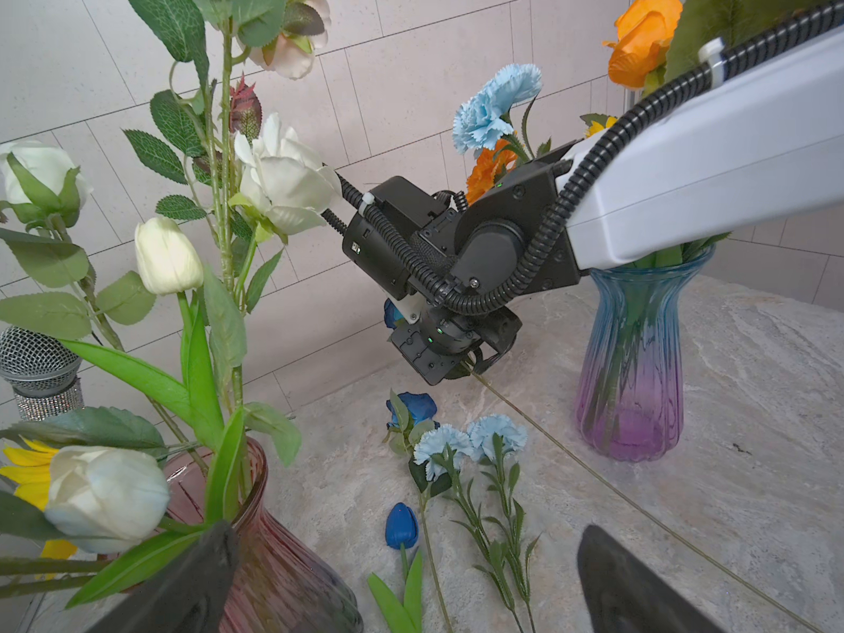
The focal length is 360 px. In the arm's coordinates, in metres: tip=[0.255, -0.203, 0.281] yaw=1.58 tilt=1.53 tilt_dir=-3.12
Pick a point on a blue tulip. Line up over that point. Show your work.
Blue tulip: pixel (403, 525)
Going straight down, the gripper lands: below the image
Error right in the image ≈ -0.070 m
Error up in the image ≈ 0.175 m
Image right, in the arm's axes = (cos(yaw), sin(yaw)) = (cos(1.58), sin(1.58)) = (-0.009, 1.000)
Image up, in the arm's axes = (-sin(yaw), cos(yaw)) = (-1.000, -0.009)
Move = error right × image right + error up × image up = -0.070 × (-0.009, 1.000) + 0.175 × (-1.000, -0.009) = (-0.174, -0.072) m
New position = tip + move = (0.255, -0.203) + (-0.174, -0.072) = (0.081, -0.275) m
Length of the move = √((-0.174)² + (-0.072)²) = 0.188 m
Lined up to begin with (within 0.02 m)? 0.188 ≥ 0.02, so no
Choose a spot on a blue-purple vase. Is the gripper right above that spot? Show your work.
Blue-purple vase: pixel (628, 376)
Going straight down, the gripper lands: below the image
Error right in the image ≈ 0.181 m
Error up in the image ≈ 0.229 m
Image right, in the arm's axes = (cos(yaw), sin(yaw)) = (cos(1.58), sin(1.58)) = (-0.009, 1.000)
Image up, in the arm's axes = (-sin(yaw), cos(yaw)) = (-1.000, -0.009)
Move = error right × image right + error up × image up = 0.181 × (-0.009, 1.000) + 0.229 × (-1.000, -0.009) = (-0.231, 0.179) m
New position = tip + move = (0.255, -0.203) + (-0.231, 0.179) = (0.024, -0.024) m
Length of the move = √((-0.231)² + 0.179²) = 0.292 m
Lined up (within 0.02 m)? 0.292 ≥ 0.02, so no
